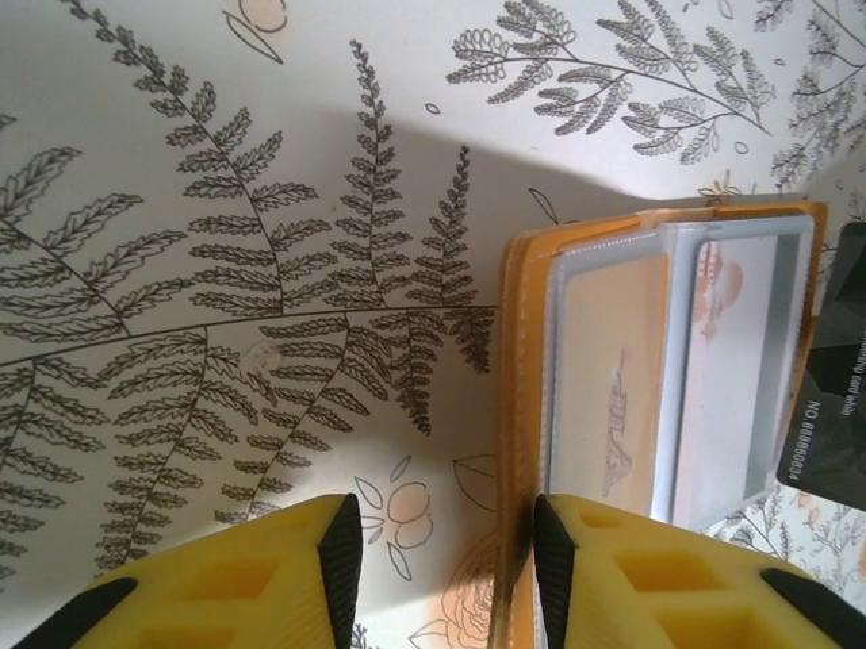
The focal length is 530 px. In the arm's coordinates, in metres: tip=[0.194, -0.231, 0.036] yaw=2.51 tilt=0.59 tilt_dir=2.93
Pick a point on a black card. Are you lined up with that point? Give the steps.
Black card: at (822, 463)
Spot straight below the gripper: (389, 464)
Error right in the picture ≈ 0.137 m
Error up in the picture ≈ -0.028 m
Picture right, in the arm's axes = (cos(yaw), sin(yaw)) = (cos(2.51), sin(2.51)) = (-0.807, 0.590)
Picture up, in the arm's axes = (-sin(yaw), cos(yaw)) = (-0.590, -0.807)
Move = error right × picture right + error up × picture up = 0.137 × (-0.807, 0.590) + (-0.028) × (-0.590, -0.807) = (-0.094, 0.103) m
New position = tip + move = (0.194, -0.231) + (-0.094, 0.103) = (0.100, -0.128) m
Distance to move = √((-0.094)² + 0.103²) = 0.139 m
Lined up (within 0.02 m)? 0.139 ≥ 0.02, so no
